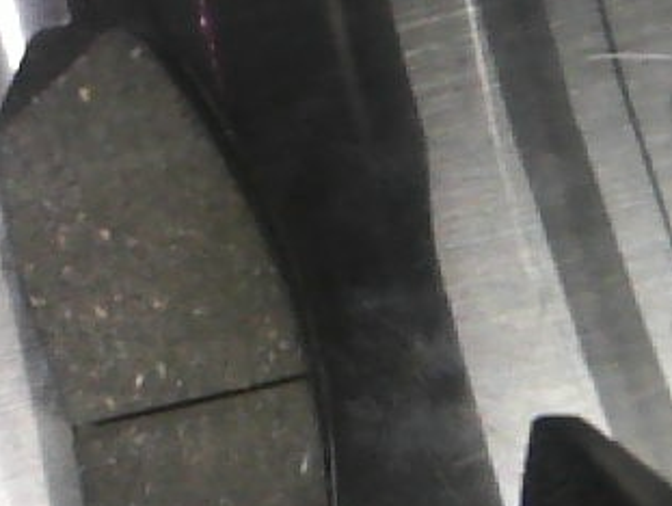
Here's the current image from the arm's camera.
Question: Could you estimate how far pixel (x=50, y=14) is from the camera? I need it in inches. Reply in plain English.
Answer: The distance from the camera to pixel (x=50, y=14) is 5.9 inches.

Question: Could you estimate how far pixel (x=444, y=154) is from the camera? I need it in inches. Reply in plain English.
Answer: The distance from the camera to pixel (x=444, y=154) is 6.2 inches.

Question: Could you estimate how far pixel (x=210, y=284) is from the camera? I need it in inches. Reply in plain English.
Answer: The distance from the camera to pixel (x=210, y=284) is 5.8 inches.

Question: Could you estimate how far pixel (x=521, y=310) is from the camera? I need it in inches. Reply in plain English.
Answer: The distance from the camera to pixel (x=521, y=310) is 6.4 inches.

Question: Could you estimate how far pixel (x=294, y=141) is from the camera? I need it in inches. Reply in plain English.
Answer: The distance from the camera to pixel (x=294, y=141) is 6.1 inches.

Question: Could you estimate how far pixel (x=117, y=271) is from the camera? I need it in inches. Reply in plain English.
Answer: The distance from the camera to pixel (x=117, y=271) is 5.7 inches.

